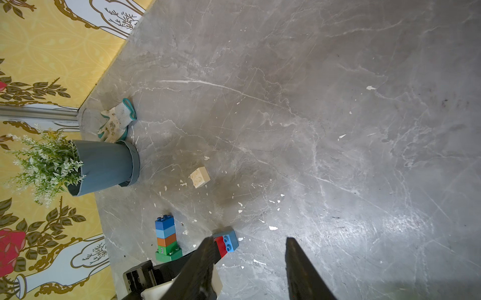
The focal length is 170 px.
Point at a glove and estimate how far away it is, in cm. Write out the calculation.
Position in the image: (116, 122)
Endpoints: (108, 109), (125, 138)
Size in the image = √((125 - 108)² + (138 - 109)²) = 34 px
True size ≈ 10.8 cm
Distance from the camera = focal length × true size / size in the image = 170 × 10.8 / 34 = 54.0 cm
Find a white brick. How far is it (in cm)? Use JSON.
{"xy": [200, 177], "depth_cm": 36.2}
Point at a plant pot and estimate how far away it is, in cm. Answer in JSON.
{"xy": [106, 166], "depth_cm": 44.0}
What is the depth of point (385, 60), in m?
0.224
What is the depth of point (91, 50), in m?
0.530
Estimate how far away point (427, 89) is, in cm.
20.6
